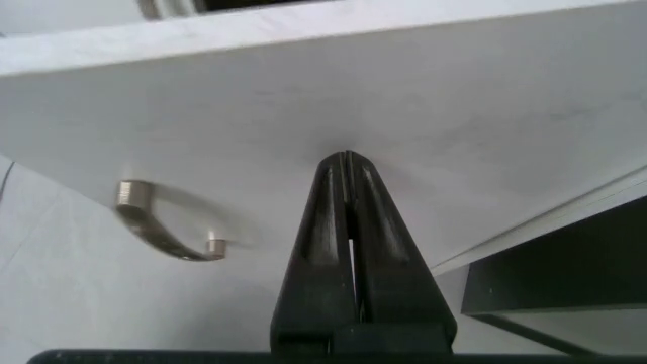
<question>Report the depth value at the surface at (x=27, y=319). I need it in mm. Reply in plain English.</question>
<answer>Looking through the camera, the surface at (x=27, y=319) is about 847 millimeters away.</answer>
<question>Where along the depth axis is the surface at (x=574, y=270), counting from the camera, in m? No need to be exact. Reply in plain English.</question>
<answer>In this image, the depth of the surface at (x=574, y=270) is roughly 0.48 meters.</answer>
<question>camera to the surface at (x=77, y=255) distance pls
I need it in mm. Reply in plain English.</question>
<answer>From the lens, the surface at (x=77, y=255) is about 903 millimeters away.</answer>
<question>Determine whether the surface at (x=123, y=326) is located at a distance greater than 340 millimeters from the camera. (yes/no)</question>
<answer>Yes</answer>
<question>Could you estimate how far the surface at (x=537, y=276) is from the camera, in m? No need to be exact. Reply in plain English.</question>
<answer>From where the picture was taken, the surface at (x=537, y=276) is about 0.57 meters away.</answer>
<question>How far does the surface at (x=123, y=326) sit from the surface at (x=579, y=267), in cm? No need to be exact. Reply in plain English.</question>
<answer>The Euclidean distance from the surface at (x=579, y=267) to the surface at (x=123, y=326) measures 99 centimeters.</answer>
